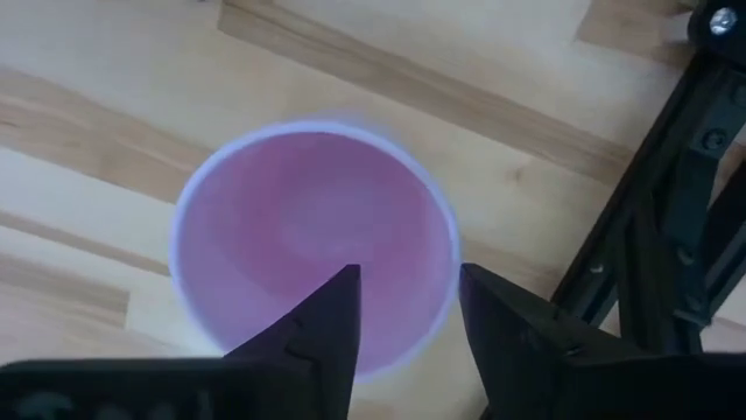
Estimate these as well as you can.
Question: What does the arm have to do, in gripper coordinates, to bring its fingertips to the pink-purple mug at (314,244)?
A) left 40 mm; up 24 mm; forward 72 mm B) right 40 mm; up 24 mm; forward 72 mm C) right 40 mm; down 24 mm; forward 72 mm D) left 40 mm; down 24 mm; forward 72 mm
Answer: D

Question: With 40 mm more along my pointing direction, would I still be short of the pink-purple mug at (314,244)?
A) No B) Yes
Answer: B

